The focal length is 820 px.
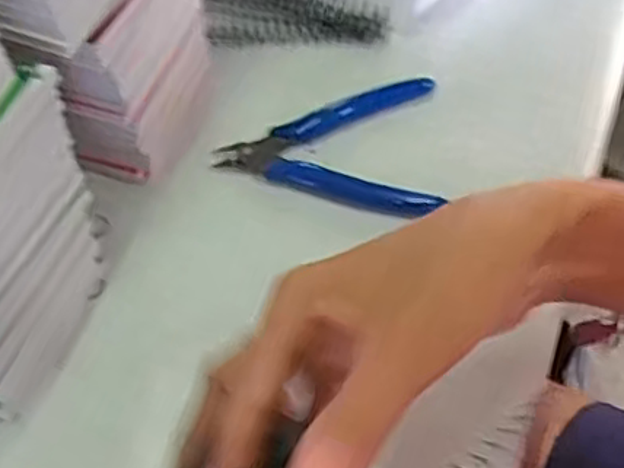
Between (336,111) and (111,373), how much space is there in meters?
0.18

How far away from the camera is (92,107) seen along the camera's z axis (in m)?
0.38

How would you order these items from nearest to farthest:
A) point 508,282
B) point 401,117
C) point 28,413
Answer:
point 508,282, point 28,413, point 401,117

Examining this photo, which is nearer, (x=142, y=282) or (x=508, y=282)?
(x=508, y=282)

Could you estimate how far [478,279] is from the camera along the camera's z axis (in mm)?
262

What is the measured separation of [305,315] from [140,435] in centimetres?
12.8

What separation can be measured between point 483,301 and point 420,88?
0.22 m

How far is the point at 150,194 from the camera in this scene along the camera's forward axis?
42.7 cm

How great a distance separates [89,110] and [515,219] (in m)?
0.21

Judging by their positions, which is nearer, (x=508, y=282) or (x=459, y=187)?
(x=508, y=282)

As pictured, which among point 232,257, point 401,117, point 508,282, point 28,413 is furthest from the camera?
point 401,117

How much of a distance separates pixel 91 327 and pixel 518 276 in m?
0.21

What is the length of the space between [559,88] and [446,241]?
22.5cm

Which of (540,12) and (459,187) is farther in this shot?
(540,12)

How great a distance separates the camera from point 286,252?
40.4 cm

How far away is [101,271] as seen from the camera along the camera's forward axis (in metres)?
0.40

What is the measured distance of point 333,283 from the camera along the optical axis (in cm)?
27.3

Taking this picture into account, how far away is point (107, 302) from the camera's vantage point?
1.304 feet

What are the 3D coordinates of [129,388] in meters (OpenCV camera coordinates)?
(-0.081, 0.069, 0.372)

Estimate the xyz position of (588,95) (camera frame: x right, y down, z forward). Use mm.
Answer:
(153, -77, 447)

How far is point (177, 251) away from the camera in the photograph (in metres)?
0.41

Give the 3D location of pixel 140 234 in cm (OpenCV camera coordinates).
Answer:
(-8.6, 0.0, 41.8)

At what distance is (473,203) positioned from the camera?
279mm
